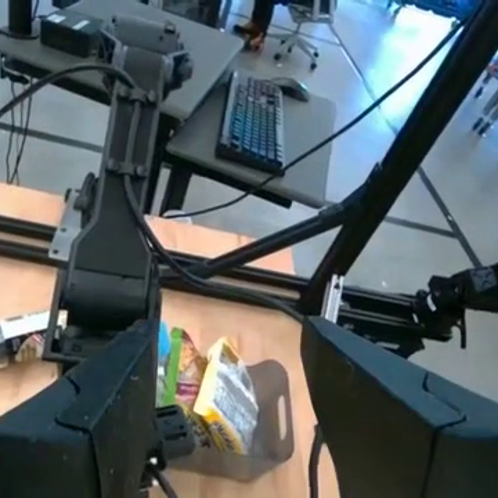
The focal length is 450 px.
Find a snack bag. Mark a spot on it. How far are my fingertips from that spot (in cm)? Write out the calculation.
Where the fingertips would meet: pixel (226, 332), depth ≈ 11.0 cm
Snack bag: pixel (226, 407), depth ≈ 49.4 cm
Ahead = object depth - fingertip depth = 49.4 - 11.0 = 38.4 cm
Right of the fingertips ≈ 3.6 cm
Down from the fingertips ≈ 15.0 cm
Straight-line distance = √(ahead² + right² + down²) = √(38.4² + 3.6² + 15.0²) = 41.4 cm
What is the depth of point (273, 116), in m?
1.101
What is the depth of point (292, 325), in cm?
75.4
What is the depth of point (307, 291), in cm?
75.5
